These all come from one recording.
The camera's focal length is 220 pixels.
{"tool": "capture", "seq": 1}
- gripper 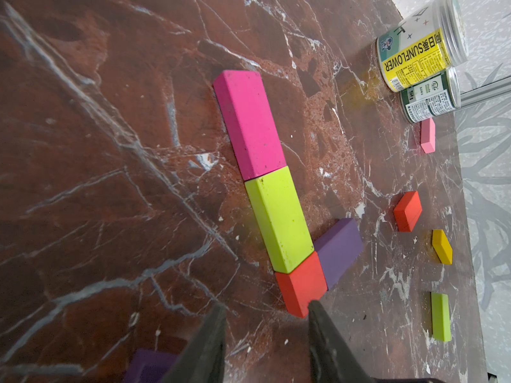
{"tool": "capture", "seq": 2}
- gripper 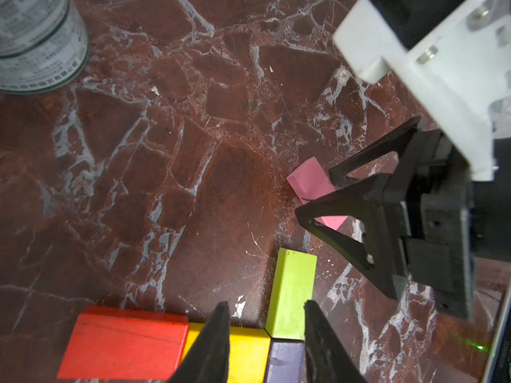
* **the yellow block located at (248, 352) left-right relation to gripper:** Left.
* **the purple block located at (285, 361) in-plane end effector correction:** Right: 1 centimeter; down: 9 centimeters.
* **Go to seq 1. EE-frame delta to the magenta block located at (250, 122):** Left: 1 centimeter; up: 6 centimeters; forward: 7 centimeters.
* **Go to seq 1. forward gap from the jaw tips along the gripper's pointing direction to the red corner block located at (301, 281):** 4 centimeters.
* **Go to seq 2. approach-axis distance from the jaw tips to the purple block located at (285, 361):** 3 centimeters.
